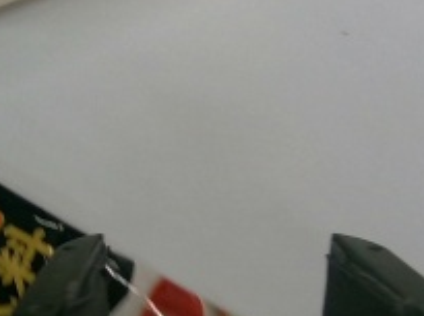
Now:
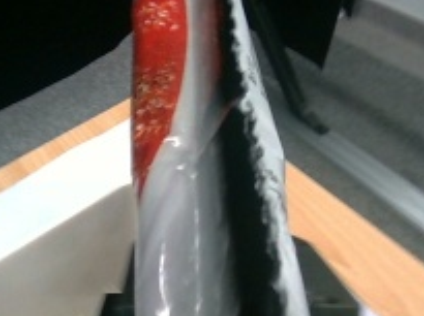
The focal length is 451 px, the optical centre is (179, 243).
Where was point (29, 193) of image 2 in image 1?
out of view
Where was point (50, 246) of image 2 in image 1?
out of view
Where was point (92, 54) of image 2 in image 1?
out of view
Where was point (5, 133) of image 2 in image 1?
out of view
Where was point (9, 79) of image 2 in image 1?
out of view
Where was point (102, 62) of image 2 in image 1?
out of view
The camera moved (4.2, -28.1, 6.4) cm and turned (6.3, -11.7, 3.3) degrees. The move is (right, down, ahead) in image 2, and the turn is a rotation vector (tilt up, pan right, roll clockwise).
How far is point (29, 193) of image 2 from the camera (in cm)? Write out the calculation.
Same point in image 1: out of view, so can't triangulate
Estimated depth: about 32.8 cm
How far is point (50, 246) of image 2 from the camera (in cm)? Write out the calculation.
Same point in image 1: out of view, so can't triangulate
Estimated depth: about 19.8 cm
